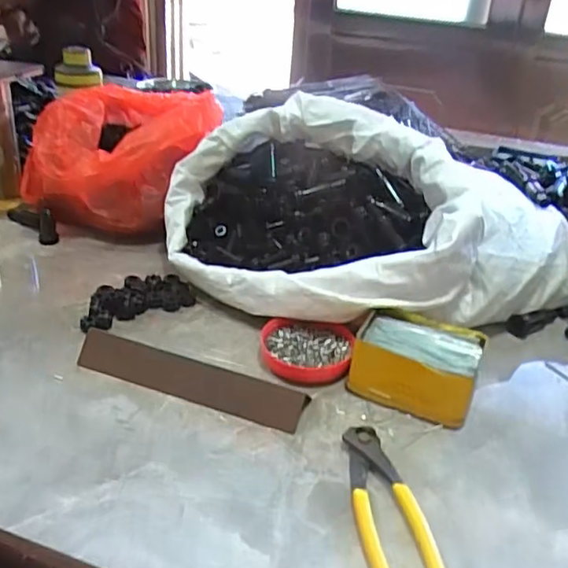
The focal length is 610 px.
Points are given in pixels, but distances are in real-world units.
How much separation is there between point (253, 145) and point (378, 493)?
0.47 metres

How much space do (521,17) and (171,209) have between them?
174.9 centimetres

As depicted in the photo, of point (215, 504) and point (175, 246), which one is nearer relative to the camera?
point (215, 504)

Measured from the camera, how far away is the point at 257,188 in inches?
29.77

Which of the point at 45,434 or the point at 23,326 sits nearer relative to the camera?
the point at 45,434

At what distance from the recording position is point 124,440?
0.49 m

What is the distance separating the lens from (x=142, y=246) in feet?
2.57

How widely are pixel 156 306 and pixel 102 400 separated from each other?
6.23 inches

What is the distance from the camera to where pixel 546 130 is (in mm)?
2010

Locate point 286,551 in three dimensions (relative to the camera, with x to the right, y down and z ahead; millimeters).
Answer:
(2, 183, 414)

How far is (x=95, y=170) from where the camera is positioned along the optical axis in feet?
2.53

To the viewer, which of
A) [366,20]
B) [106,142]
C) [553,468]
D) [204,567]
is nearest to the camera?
[204,567]

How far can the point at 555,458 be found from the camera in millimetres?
513

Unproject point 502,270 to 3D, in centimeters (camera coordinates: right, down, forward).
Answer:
(22.4, -1.4, 62.2)

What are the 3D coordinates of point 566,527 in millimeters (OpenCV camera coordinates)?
(208, 179, 446)

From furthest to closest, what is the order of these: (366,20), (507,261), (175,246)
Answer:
(366,20)
(175,246)
(507,261)

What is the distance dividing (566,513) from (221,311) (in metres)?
0.38

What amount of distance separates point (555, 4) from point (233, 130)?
1.74 m

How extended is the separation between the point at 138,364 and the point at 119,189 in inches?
11.69

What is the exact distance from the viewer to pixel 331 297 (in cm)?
58.9

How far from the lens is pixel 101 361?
566 mm

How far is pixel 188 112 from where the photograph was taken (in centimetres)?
81.8

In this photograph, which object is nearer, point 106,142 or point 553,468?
point 553,468
